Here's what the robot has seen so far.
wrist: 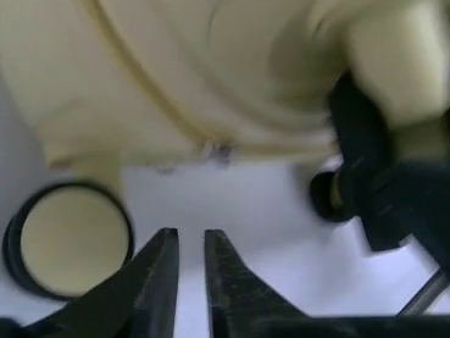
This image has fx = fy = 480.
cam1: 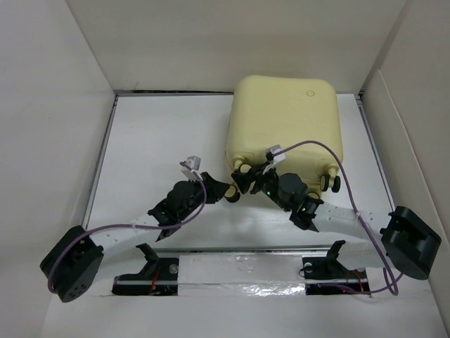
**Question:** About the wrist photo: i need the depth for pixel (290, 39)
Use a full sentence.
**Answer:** Looking through the camera, pixel (290, 39) is about 15.0 centimeters away.

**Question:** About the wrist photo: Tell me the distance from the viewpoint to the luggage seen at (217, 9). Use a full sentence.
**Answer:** Along the camera's viewing axis, the luggage seen at (217, 9) is 14.8 centimeters out.

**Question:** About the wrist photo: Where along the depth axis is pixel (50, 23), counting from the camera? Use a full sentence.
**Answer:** The range from the camera to pixel (50, 23) is 18.0 centimeters.

